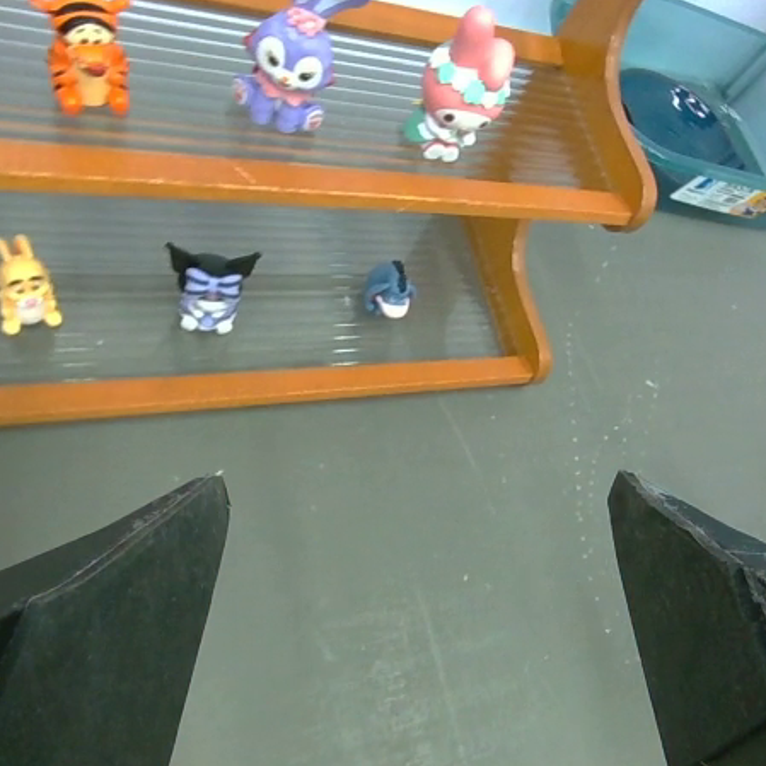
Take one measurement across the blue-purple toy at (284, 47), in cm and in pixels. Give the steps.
Physical size ≈ 3.9 cm
Opposite edges: (250, 34), (333, 67)
Apparent size = √((333 - 250)² + (67 - 34)²) = 89 px
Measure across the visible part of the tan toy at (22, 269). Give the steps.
Physical size ≈ 4.9 cm
Opposite edges: (17, 236), (32, 323)
Apparent size = √((32 - 17)² + (323 - 236)²) = 88 px
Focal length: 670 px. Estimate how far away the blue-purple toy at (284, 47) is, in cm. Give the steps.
Depth = focal length · physical size / apparent size = 670 · 3.9 / 89 = 29.4 cm
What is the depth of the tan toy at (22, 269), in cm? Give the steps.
Depth = focal length · physical size / apparent size = 670 · 4.9 / 88 = 37.3 cm
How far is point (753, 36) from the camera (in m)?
0.763
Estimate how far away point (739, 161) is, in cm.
73.2
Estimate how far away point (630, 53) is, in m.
0.751
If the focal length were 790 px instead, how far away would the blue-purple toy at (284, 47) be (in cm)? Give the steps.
Depth = focal length · physical size / apparent size = 790 · 3.9 / 89 = 34.6 cm
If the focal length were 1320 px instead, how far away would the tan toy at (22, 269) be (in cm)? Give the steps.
Depth = focal length · physical size / apparent size = 1320 · 4.9 / 88 = 73.5 cm
